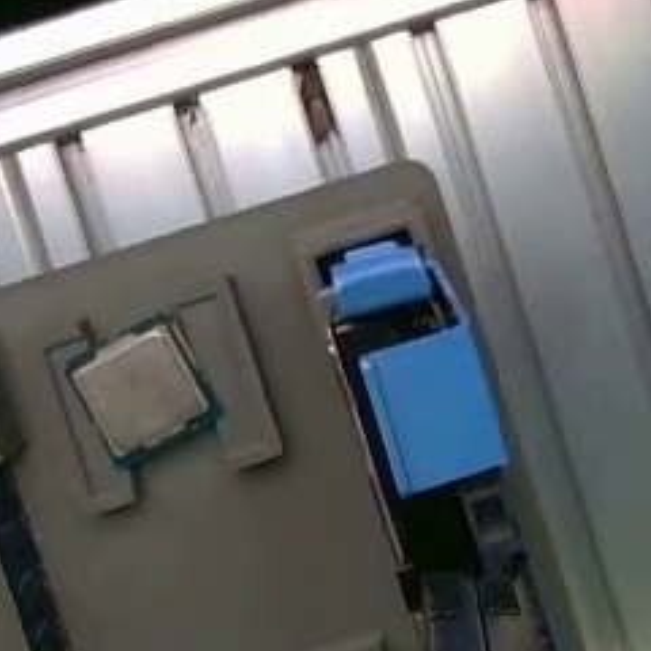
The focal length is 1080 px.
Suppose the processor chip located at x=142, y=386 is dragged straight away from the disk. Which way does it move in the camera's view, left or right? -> left
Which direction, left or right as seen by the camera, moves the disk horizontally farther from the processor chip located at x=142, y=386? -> right
